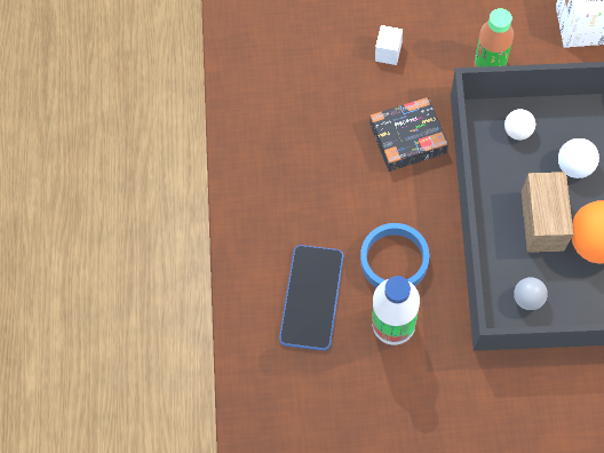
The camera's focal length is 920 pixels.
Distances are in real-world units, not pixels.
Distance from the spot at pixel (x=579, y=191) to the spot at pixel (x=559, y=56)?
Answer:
Estimated: 0.2 meters.
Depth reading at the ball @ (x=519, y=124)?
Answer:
About 1.3 meters.
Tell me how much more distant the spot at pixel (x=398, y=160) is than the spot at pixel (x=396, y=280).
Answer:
The gap is 0.2 meters.
